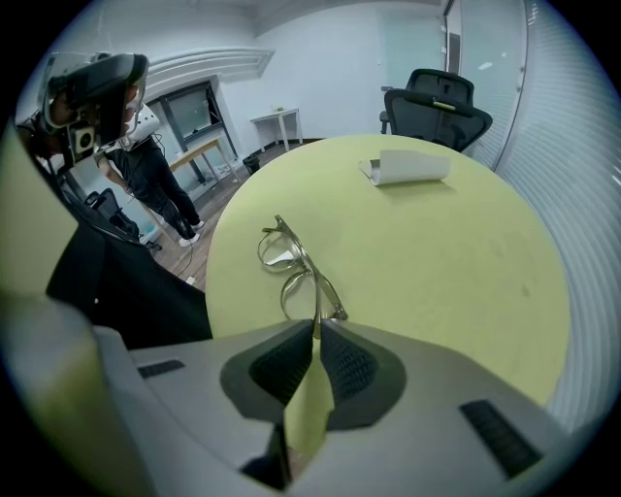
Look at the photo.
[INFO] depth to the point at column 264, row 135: 104.4 inches.
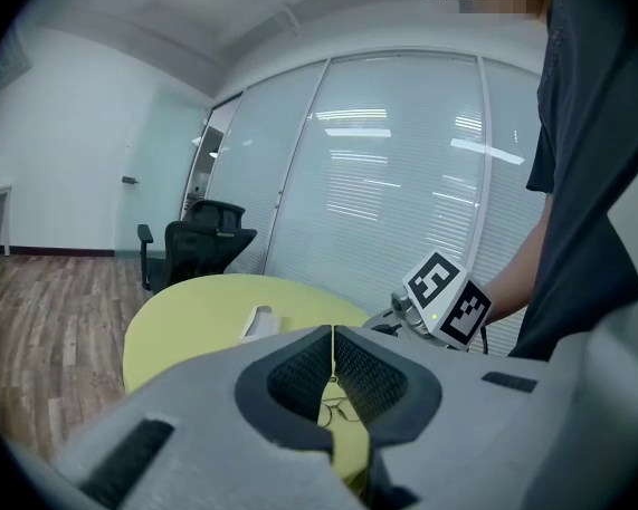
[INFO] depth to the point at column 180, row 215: 84.8 inches.
